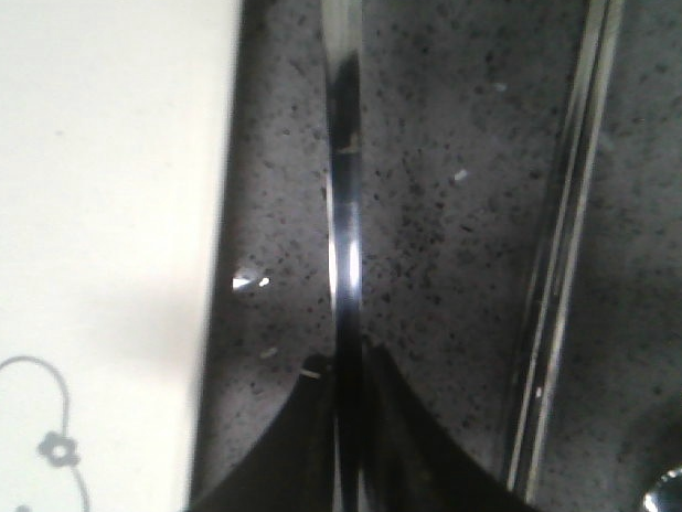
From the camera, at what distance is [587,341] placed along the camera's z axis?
0.15 metres

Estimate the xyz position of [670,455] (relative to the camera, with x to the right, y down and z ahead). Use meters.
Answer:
(0.095, 0.057, 0.159)

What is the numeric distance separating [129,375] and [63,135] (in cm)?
6.8

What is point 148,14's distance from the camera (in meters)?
0.14

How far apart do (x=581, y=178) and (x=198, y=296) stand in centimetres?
10.8

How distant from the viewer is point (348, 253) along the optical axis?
11.8 cm

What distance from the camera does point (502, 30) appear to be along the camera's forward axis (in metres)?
0.14

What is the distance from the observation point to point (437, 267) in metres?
0.15

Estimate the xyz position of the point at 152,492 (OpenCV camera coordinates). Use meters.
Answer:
(-0.054, 0.068, 0.159)

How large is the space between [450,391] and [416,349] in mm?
16

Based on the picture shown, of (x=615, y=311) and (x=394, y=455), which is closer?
(x=394, y=455)

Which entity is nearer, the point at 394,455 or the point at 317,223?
the point at 394,455

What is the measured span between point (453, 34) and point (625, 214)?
0.07 meters

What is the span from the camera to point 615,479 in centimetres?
16.0

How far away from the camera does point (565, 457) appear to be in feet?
0.52

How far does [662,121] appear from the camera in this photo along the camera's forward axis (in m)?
0.14

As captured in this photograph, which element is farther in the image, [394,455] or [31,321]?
[31,321]

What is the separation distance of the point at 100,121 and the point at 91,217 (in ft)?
0.08

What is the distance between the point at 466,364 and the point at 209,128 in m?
0.10

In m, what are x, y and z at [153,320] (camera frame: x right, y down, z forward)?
(-0.052, 0.018, 0.151)

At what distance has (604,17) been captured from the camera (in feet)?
0.46
